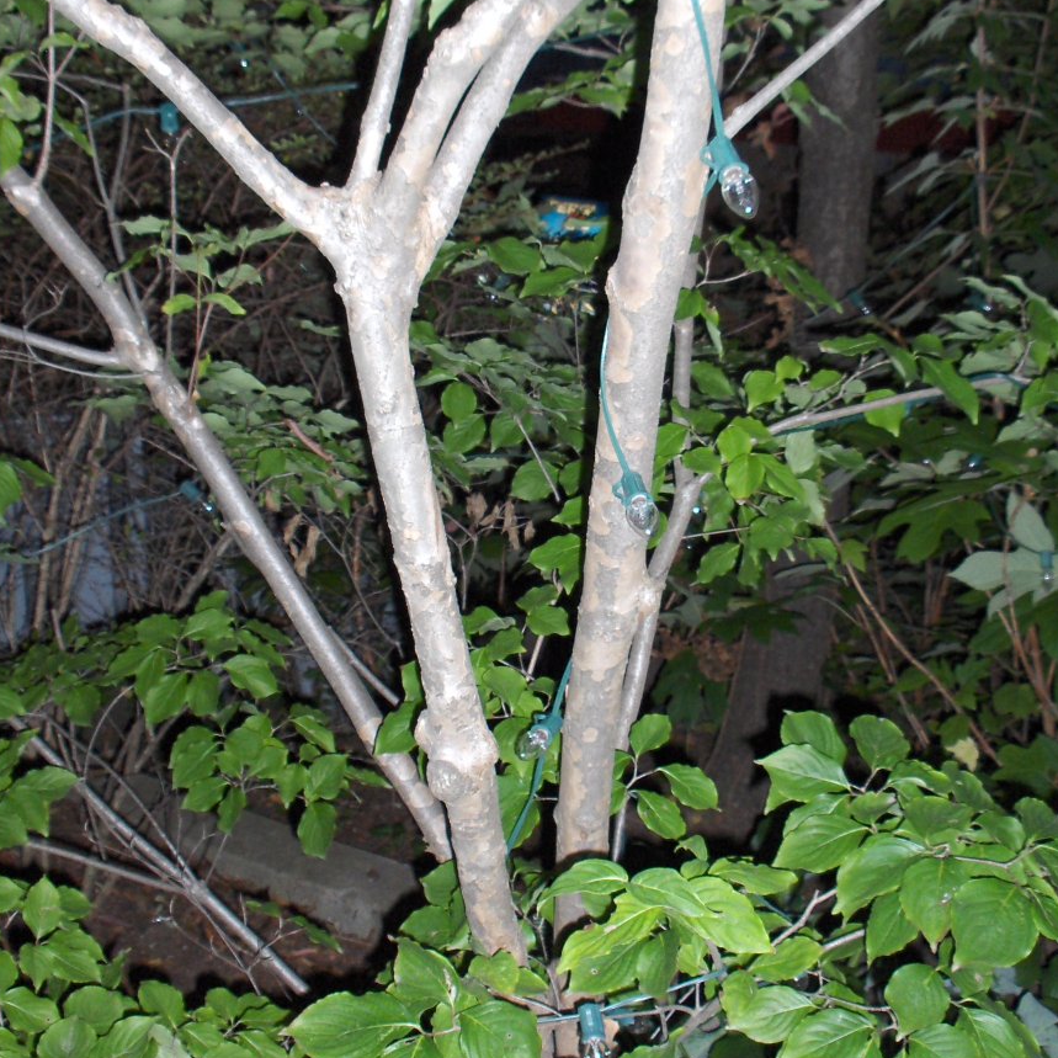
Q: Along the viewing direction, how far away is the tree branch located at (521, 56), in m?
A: I'd estimate 1.106m.
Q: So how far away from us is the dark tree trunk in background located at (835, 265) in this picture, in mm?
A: It's about 2703mm away.
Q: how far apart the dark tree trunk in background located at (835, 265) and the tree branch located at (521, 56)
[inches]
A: It comes to 66.4in.
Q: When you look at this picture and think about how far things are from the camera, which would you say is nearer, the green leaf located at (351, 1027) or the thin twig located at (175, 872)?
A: Closer: the green leaf
